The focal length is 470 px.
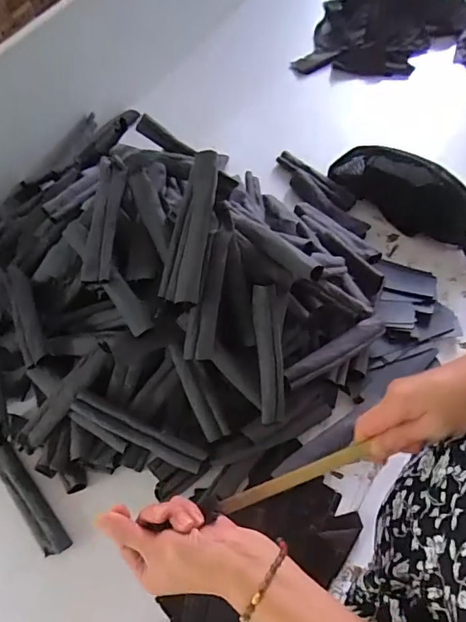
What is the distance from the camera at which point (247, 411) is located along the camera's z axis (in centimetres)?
63.7

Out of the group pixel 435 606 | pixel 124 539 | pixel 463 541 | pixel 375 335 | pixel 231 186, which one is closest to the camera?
pixel 463 541

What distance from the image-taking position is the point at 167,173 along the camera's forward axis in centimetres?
69.4

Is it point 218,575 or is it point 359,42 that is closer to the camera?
point 218,575

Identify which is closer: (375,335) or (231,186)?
(375,335)

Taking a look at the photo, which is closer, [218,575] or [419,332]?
[218,575]

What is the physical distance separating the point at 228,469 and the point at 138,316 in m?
0.239

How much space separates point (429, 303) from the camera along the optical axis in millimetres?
774

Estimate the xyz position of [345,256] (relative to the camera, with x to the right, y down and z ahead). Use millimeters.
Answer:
(181, -86, 765)

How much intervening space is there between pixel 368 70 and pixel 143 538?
1.142 meters

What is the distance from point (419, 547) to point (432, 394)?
127 millimetres

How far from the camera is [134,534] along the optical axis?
395 millimetres

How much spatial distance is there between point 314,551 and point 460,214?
648 mm

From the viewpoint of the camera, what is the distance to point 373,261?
0.772 metres

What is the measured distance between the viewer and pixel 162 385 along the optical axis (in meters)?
0.646

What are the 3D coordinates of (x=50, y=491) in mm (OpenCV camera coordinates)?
(-256, 253, 629)

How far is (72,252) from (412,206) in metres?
0.618

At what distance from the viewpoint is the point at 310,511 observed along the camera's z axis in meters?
0.614

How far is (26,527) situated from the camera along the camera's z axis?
0.621 metres

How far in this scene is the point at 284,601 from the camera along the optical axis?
1.134 feet

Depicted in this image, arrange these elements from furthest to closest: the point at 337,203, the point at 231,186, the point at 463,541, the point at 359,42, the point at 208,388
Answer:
1. the point at 359,42
2. the point at 337,203
3. the point at 231,186
4. the point at 208,388
5. the point at 463,541

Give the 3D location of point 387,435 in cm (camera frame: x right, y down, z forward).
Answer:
(13.5, 10.9, 40.4)

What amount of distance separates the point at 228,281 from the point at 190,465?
25.2 cm
